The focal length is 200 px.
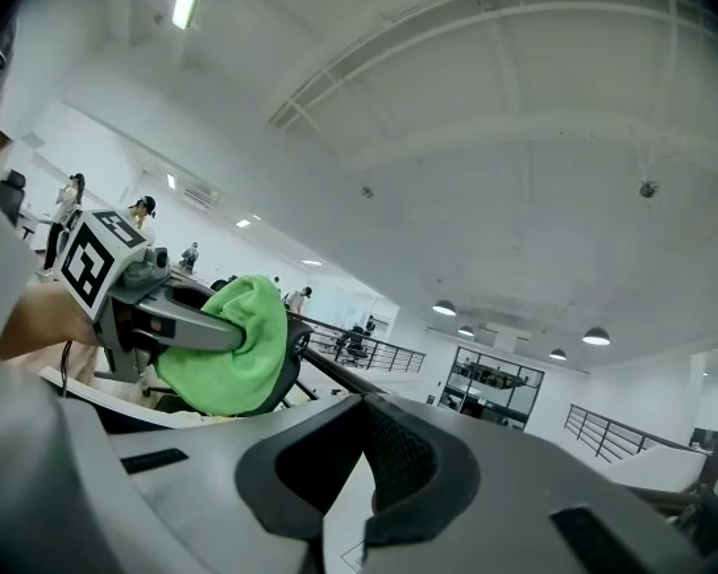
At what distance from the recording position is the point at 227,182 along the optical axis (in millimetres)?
2338

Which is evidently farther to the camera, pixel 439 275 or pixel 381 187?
pixel 439 275

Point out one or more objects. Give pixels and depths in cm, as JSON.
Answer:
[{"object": "cloth", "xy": [250, 373], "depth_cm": 16.7}]

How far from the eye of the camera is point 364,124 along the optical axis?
7.422ft

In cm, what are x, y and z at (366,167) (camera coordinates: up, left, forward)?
(189.9, -11.8, 293.4)

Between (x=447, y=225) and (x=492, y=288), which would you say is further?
(x=492, y=288)

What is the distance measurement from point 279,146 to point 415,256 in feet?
10.99

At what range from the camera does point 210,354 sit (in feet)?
0.52

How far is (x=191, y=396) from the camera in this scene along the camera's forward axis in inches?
5.64

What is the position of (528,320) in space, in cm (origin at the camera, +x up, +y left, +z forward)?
(-86.5, -463.6, 439.2)

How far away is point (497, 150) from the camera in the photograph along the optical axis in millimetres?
1829

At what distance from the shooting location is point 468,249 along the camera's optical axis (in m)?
3.55

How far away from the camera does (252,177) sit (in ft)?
8.25

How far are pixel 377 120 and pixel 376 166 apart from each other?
75.0 cm

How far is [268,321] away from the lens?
18.5 cm

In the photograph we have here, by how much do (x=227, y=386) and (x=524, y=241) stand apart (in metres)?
3.98

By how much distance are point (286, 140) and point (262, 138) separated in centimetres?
36.0

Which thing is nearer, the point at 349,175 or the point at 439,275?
the point at 349,175
